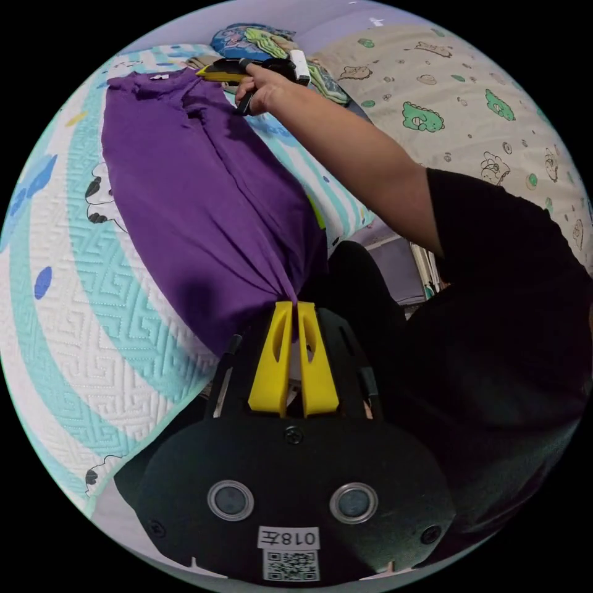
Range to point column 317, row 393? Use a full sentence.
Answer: The distance between the lens and point column 317, row 393 is 0.07 meters.
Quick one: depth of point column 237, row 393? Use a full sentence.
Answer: The z-distance from the camera to point column 237, row 393 is 0.06 meters.
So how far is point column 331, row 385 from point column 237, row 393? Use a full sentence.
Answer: The segment joining point column 331, row 385 and point column 237, row 393 has a length of 0.04 meters.
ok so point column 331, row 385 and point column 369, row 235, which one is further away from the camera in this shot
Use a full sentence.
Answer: Ranking point column 331, row 385 and point column 369, row 235 by depth, the farther comes out as point column 369, row 235.
